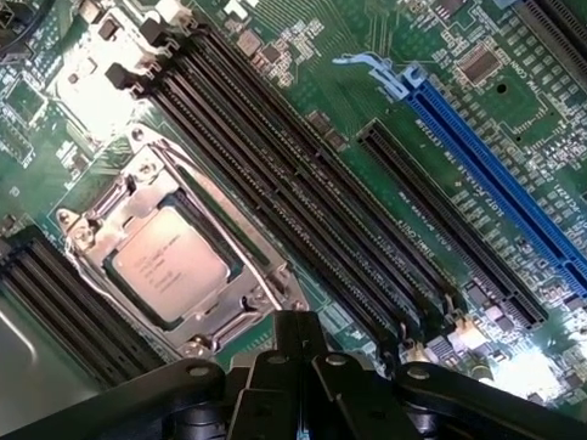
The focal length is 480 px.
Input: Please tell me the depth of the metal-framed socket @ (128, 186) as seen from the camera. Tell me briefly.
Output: From the lens, the metal-framed socket @ (128, 186) is about 19.0 cm away.
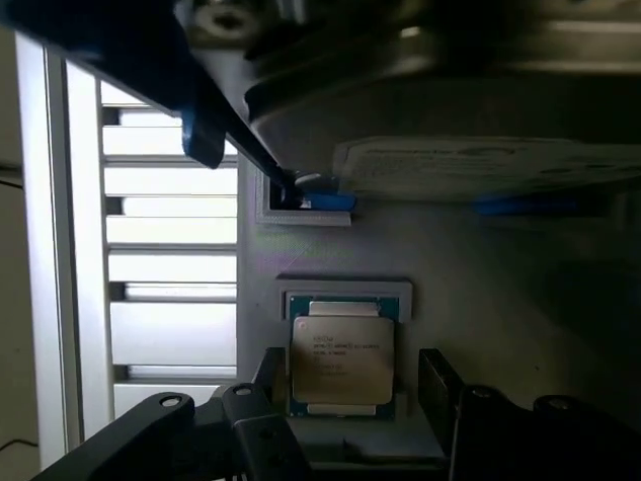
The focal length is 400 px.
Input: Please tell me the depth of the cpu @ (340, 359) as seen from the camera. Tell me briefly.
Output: From the lens, the cpu @ (340, 359) is about 16.2 cm away.
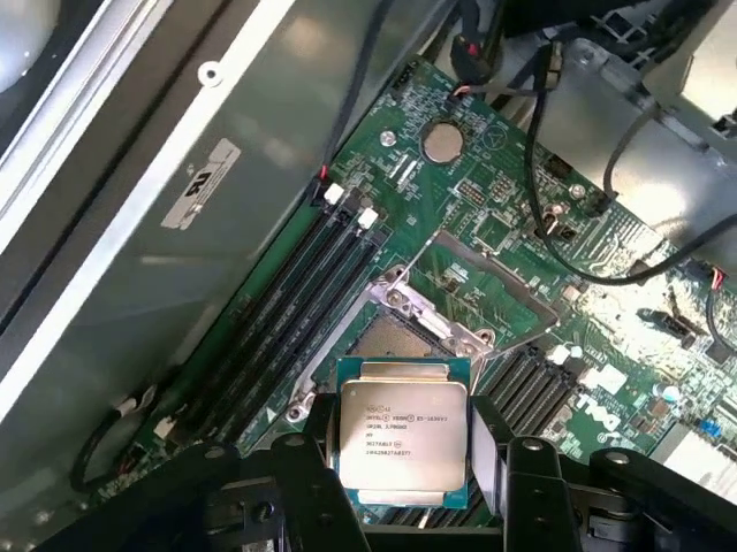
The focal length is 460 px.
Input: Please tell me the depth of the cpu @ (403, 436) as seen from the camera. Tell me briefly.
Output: From the lens, the cpu @ (403, 436) is about 14.0 cm away.
